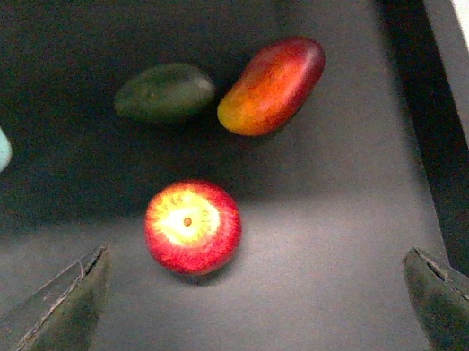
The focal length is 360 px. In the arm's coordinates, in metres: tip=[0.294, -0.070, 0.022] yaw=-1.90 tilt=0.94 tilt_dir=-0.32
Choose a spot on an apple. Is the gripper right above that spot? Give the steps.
Apple: pixel (192, 226)
Where the gripper would land: (237, 309)
Gap right in the picture ~ -0.036 m
Gap up in the picture ~ 0.054 m
Picture right, in the arm's axes = (cos(yaw), sin(yaw)) = (cos(-1.90), sin(-1.90)) = (-0.323, -0.946)
Picture up, in the arm's axes = (-sin(yaw), cos(yaw)) = (0.946, -0.323)
Move = gap right * picture right + gap up * picture up = -0.036 * (-0.323, -0.946) + 0.054 * (0.946, -0.323) = (0.063, 0.017) m
New position = tip + move = (0.294, -0.070) + (0.063, 0.017) = (0.357, -0.053) m
Length of the move = sqrt(0.063**2 + 0.017**2) = 0.065 m
Lined up (within 0.02 m)? 0.065 >= 0.02, so no
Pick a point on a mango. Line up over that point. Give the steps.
Mango: pixel (270, 85)
Where the gripper would land: (237, 309)
Gap right in the picture ~ 0.029 m
Gap up in the picture ~ 0.191 m
Picture right, in the arm's axes = (cos(yaw), sin(yaw)) = (cos(-1.90), sin(-1.90)) = (-0.323, -0.946)
Picture up, in the arm's axes = (-sin(yaw), cos(yaw)) = (0.946, -0.323)
Move = gap right * picture right + gap up * picture up = 0.029 * (-0.323, -0.946) + 0.191 * (0.946, -0.323) = (0.171, -0.089) m
New position = tip + move = (0.294, -0.070) + (0.171, -0.089) = (0.465, -0.159) m
Length of the move = sqrt(0.171**2 + (-0.089)**2) = 0.193 m
Lined up already (within 0.02 m)? 0.193 >= 0.02, so no
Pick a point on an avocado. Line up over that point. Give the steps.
Avocado: pixel (165, 94)
Where the gripper would land: (237, 309)
Gap right in the picture ~ -0.068 m
Gap up in the picture ~ 0.184 m
Picture right, in the arm's axes = (cos(yaw), sin(yaw)) = (cos(-1.90), sin(-1.90)) = (-0.323, -0.946)
Picture up, in the arm's axes = (-sin(yaw), cos(yaw)) = (0.946, -0.323)
Move = gap right * picture right + gap up * picture up = -0.068 * (-0.323, -0.946) + 0.184 * (0.946, -0.323) = (0.196, 0.005) m
New position = tip + move = (0.294, -0.070) + (0.196, 0.005) = (0.490, -0.065) m
Length of the move = sqrt(0.196**2 + 0.005**2) = 0.196 m
Lined up already (within 0.02 m)? 0.196 >= 0.02, so no
